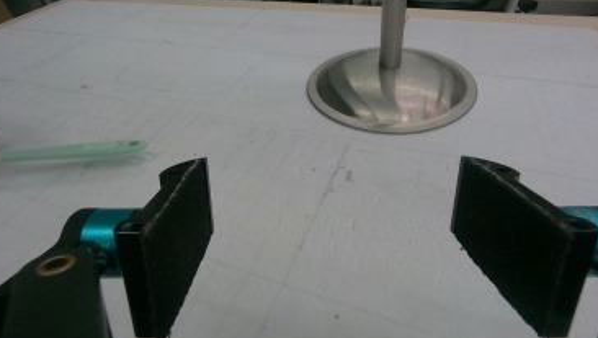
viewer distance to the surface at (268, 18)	47.4 cm
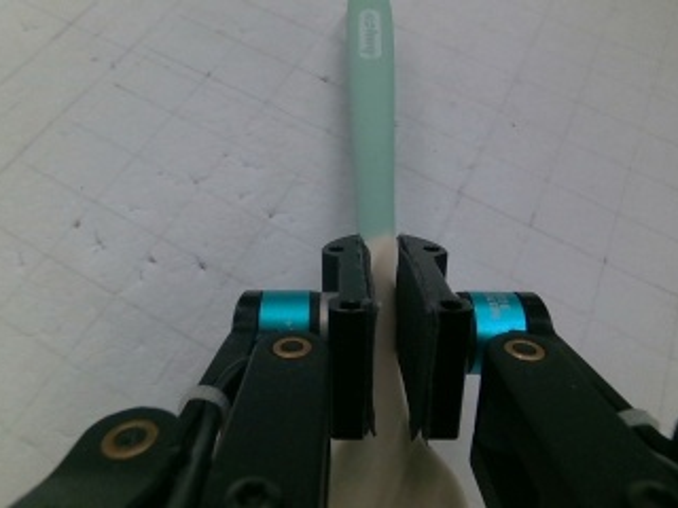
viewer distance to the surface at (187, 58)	16.3 cm
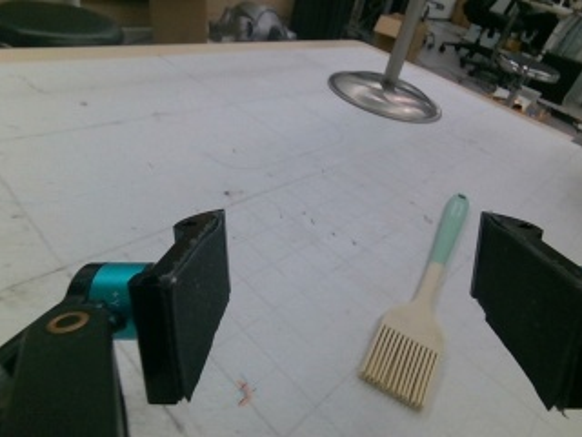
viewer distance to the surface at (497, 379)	18.9 cm
